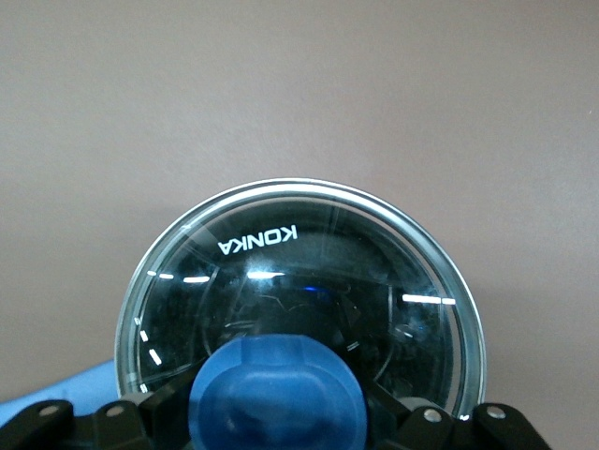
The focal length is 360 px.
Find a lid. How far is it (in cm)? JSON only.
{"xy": [313, 258], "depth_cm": 16.3}
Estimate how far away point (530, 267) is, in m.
0.27
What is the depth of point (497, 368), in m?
0.27
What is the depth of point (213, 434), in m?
0.11
